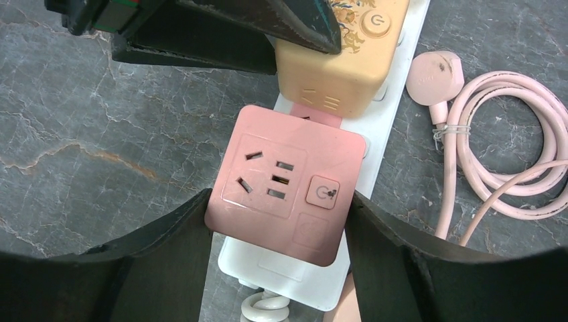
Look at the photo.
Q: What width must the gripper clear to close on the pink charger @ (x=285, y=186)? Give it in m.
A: Around 0.06 m.
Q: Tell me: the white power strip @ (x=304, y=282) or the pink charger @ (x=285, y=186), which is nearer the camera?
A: The pink charger.
